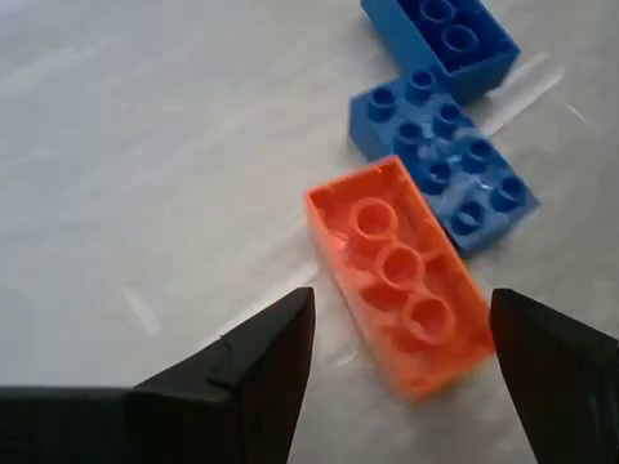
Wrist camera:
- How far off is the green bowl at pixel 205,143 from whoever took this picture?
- This image doesn't seem to have a green bowl in it.
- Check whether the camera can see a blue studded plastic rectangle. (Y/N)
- Y
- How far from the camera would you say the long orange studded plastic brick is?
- approximately 4.3 inches
